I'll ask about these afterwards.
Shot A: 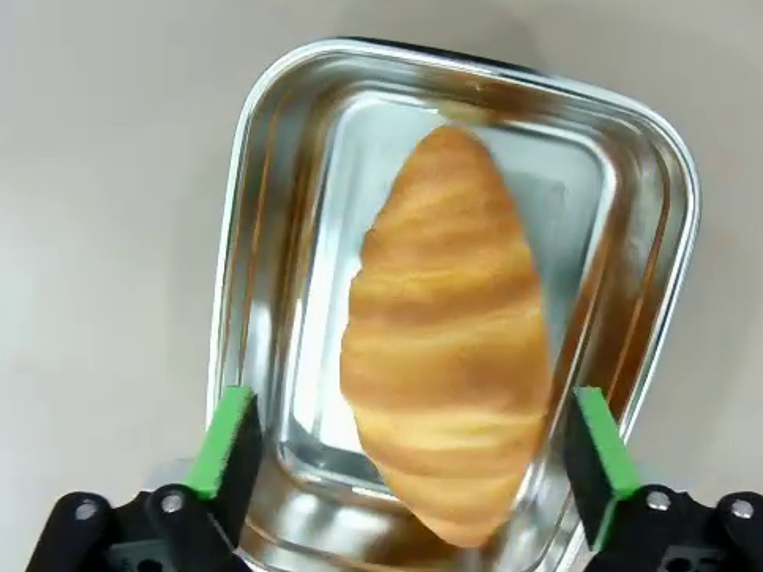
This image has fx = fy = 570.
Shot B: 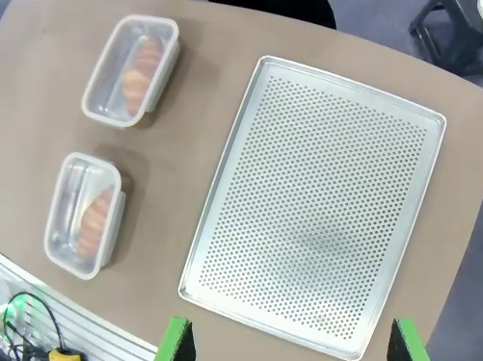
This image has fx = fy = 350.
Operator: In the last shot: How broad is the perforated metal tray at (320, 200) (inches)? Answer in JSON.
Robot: {"result_in": 12.3}
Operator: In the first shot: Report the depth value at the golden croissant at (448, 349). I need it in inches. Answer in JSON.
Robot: {"result_in": 6.4}
